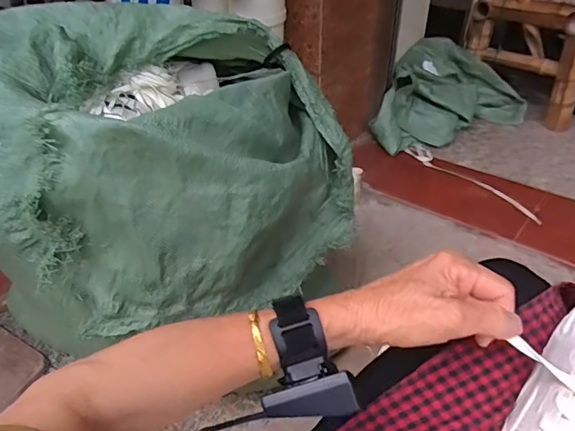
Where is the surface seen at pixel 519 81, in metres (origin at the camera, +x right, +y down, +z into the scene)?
(0.618, -0.356, 1.366)

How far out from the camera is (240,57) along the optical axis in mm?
753

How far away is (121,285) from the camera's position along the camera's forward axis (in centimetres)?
60.0

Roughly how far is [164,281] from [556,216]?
838 mm

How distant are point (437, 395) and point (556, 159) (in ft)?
3.310

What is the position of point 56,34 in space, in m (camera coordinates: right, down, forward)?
(-0.336, -0.262, 0.687)

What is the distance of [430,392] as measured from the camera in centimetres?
38.2

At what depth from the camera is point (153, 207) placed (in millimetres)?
562

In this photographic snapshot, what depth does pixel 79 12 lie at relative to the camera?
0.738 metres

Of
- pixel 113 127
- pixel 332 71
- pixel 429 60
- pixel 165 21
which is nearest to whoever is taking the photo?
pixel 113 127

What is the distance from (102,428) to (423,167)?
1.048m

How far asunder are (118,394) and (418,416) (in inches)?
9.16

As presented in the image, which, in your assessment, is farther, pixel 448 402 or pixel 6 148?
pixel 6 148

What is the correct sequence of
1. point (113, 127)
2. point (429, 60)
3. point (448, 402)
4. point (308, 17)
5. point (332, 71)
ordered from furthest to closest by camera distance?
point (429, 60)
point (332, 71)
point (308, 17)
point (113, 127)
point (448, 402)

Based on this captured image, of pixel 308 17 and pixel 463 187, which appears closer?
pixel 308 17

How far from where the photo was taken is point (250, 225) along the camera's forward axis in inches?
23.48

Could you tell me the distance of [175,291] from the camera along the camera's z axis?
0.609m

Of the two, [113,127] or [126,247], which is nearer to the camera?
[113,127]

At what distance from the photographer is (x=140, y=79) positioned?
734mm

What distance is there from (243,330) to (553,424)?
0.226 meters

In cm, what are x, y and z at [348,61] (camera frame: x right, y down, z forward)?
(14.1, -36.4, 117.6)

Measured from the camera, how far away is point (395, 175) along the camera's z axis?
3.898 feet

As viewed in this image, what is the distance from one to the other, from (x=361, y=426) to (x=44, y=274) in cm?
43.7
